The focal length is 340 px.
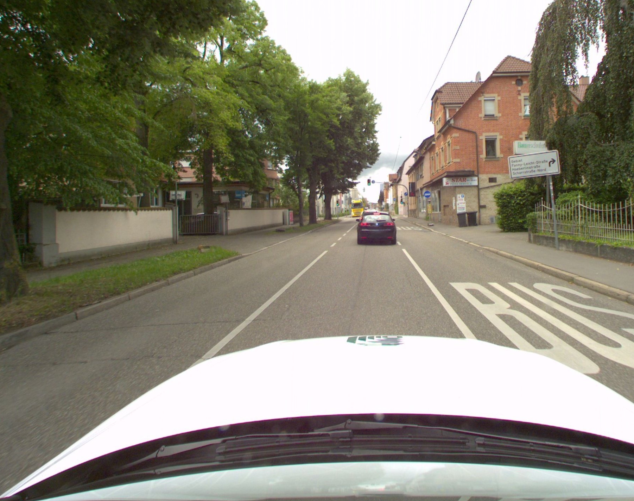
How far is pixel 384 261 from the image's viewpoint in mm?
9744

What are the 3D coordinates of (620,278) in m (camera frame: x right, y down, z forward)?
(5.90, 0.58, 5.92)

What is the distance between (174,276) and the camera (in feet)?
29.5

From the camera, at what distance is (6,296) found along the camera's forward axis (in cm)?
609

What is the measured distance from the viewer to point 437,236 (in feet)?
60.4

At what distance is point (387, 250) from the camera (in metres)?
12.5

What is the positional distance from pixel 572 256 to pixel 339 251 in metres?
7.39

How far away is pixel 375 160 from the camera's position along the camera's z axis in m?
44.5

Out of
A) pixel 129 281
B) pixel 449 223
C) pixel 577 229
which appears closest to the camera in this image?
pixel 129 281

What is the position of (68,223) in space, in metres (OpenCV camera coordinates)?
(-7.83, -0.98, 12.39)

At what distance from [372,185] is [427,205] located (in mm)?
17281

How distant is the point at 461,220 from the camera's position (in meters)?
22.9

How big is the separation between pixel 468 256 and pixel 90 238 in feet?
42.2

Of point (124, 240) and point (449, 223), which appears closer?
point (124, 240)

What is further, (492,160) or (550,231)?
(492,160)

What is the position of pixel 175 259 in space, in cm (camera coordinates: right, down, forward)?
(-397, 20, 1079)

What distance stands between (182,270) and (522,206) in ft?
52.3

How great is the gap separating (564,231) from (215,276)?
1063 centimetres

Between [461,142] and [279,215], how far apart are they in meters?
20.2

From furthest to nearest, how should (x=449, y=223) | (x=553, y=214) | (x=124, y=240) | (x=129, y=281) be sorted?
(x=449, y=223) > (x=124, y=240) > (x=553, y=214) > (x=129, y=281)

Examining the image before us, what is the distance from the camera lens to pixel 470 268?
837 centimetres

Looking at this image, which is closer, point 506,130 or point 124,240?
point 124,240

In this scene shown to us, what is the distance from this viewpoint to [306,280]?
7.73 m
